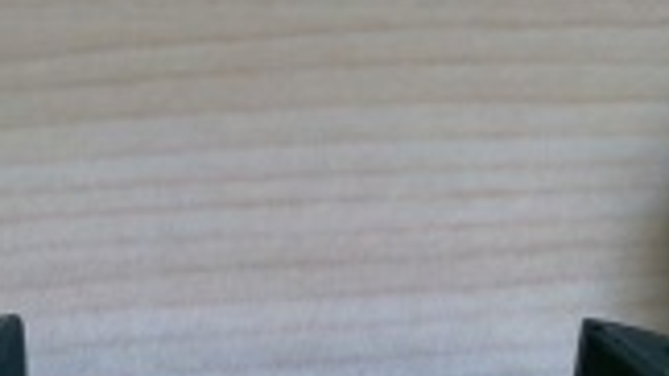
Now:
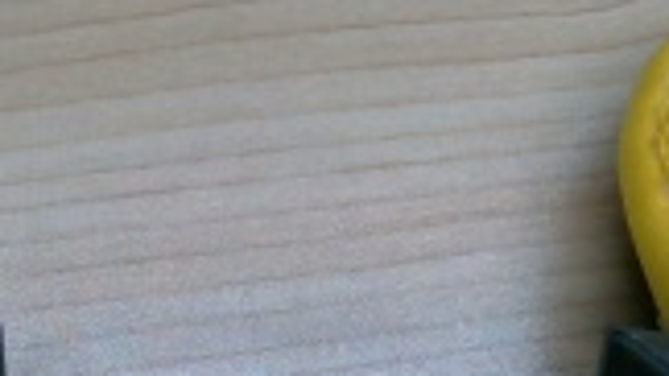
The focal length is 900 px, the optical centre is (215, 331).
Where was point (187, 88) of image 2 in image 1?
[303, 107]
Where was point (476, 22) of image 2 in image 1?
[573, 64]
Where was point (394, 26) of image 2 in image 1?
[496, 63]
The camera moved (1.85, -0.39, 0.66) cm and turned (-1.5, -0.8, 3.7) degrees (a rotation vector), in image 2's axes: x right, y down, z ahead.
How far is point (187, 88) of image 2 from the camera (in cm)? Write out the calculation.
Same point in image 1: (303, 107)
Lens distortion: small
With the camera's turn undone = (303, 107) rotated by (1.5, 0.8, -3.7) degrees = (301, 76)
Disparity in x = 301 - 187 = 114 px
Pixels from centre = 301 - 215 = 86 px
Depth = (focal length * move right - pixels from centre * move ahead) / disparity = (900 * 1.85 - 86 * 0.66) / 114 = (1665 - 56.76) / 114 = 1608.24 / 114 = 14.1 cm
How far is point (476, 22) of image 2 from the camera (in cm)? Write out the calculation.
Same point in image 1: (573, 64)
Lens distortion: small
With the camera's turn undone = (573, 64) rotated by (1.5, 0.8, -3.7) degrees = (572, 13)
Disparity in x = 572 - 476 = 96 px
Pixels from centre = 572 - 215 = 357 px
Depth = (focal length * move right - pixels from centre * move ahead) / disparity = (900 * 1.85 - 357 * 0.66) / 96 = (1665 - 235.62) / 96 = 1429.38 / 96 = 14.9 cm
